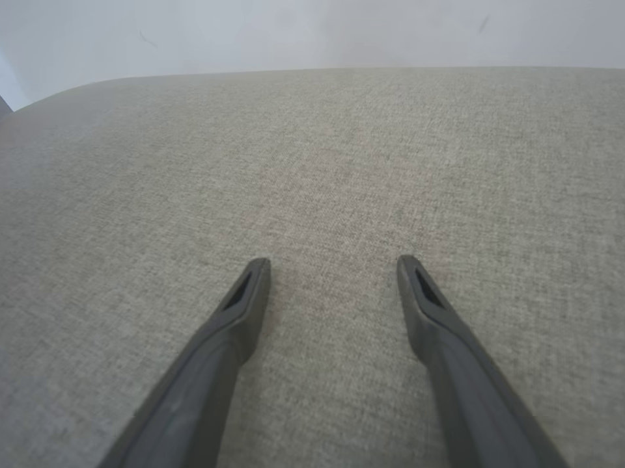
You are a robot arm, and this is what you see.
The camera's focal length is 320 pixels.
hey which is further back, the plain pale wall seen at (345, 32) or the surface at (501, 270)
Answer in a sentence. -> The farther one is the plain pale wall seen at (345, 32).
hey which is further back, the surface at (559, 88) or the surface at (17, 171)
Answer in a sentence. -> The farther one is the surface at (17, 171).
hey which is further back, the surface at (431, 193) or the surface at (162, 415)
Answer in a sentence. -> The farther one is the surface at (431, 193).
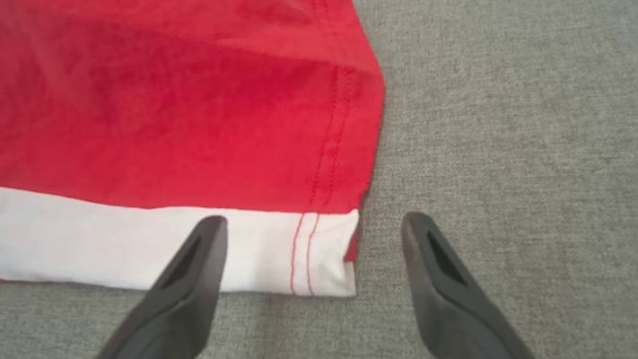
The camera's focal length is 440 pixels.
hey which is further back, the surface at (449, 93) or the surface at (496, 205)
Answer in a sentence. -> The farther one is the surface at (449, 93).
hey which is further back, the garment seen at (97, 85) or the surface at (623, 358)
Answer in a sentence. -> The farther one is the garment seen at (97, 85).
